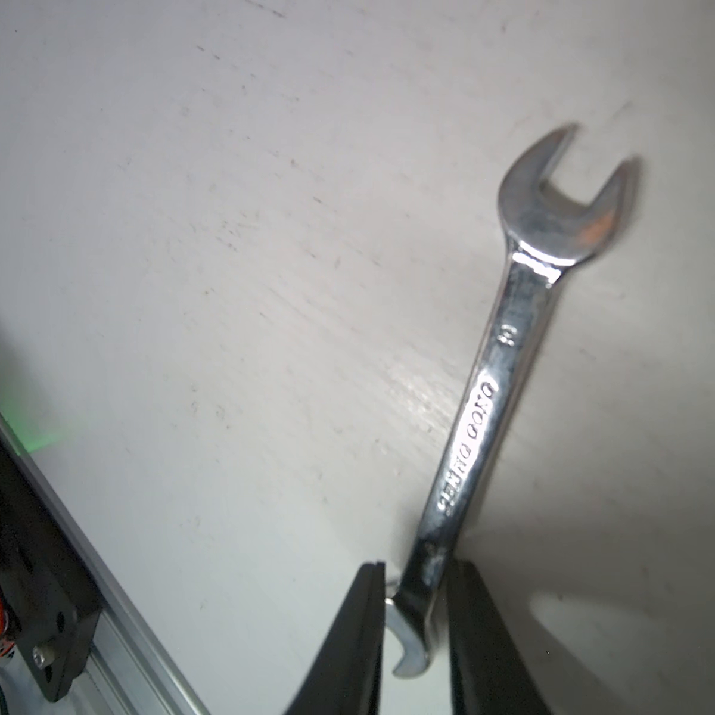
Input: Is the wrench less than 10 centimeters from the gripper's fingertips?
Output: yep
